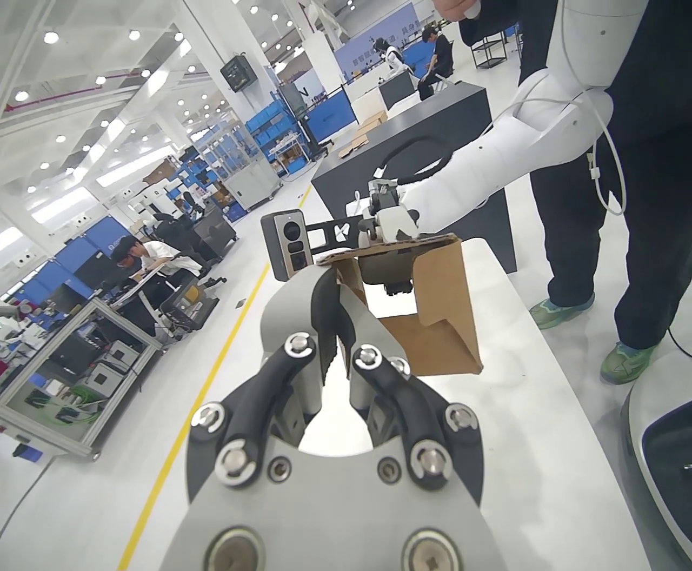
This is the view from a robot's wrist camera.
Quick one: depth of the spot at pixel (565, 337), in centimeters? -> Approximately 102.6 centimeters.
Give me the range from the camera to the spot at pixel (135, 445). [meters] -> Its depth is about 1.917 meters.
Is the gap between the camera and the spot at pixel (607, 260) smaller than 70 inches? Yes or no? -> yes
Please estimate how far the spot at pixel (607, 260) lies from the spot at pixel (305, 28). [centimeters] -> About 721.3 centimeters, straight-line.
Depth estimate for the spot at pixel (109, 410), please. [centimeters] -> Around 223.7 centimeters.
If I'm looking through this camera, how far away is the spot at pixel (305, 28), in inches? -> Close to 208.4 inches.
